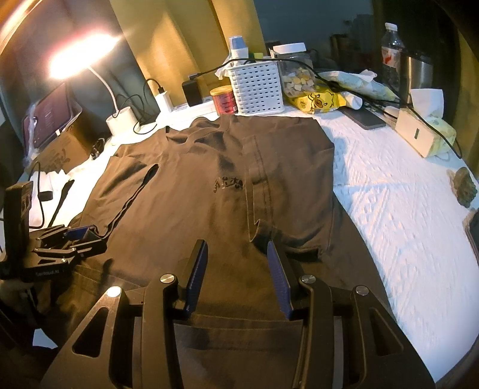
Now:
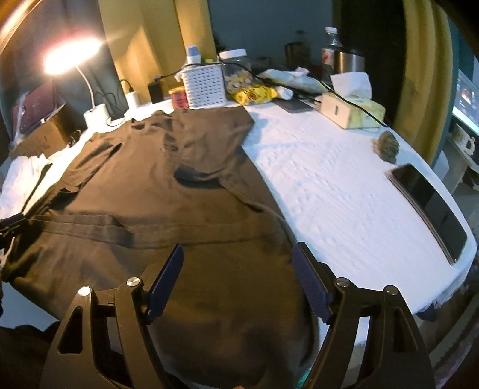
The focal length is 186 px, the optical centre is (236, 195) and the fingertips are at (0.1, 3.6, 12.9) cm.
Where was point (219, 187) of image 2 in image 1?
[316, 261]
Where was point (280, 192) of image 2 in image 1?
[384, 266]
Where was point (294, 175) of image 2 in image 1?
[394, 237]
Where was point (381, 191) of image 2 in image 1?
[461, 253]
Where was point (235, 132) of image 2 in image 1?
[320, 166]
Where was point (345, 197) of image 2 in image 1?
[436, 265]
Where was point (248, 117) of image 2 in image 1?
[325, 136]
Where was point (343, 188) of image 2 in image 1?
[435, 254]
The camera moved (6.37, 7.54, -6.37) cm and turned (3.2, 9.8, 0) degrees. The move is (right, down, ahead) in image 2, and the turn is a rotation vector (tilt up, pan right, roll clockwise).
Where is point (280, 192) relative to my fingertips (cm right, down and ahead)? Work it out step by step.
Match in image 1: (384, 266)
Lens distortion: too large to triangulate
Depth: about 20.2 cm
Right of the camera = (x - centre x) * depth / focal length = (280 - 236) * 20.2 / 186 = 4.8 cm
Down from the camera = (y - centre y) * depth / focal length = (192 - 195) * 20.2 / 186 = -0.3 cm
Offset = (right, down, depth) - fingertips = (4.8, -0.3, 20.2) - (0.1, 3.6, 12.9) = (4.7, -3.9, 7.3) cm
Between the fingers? no
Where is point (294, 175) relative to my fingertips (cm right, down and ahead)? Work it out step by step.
Match in image 1: (394, 237)
Lens distortion: too large to triangulate
Depth: about 21.8 cm
Right of the camera: about 7.0 cm
Down from the camera: about -2.5 cm
Offset = (right, down, depth) - fingertips = (7.0, -2.5, 21.8) - (0.1, 3.6, 12.9) = (6.9, -6.1, 8.9) cm
Between the fingers? no
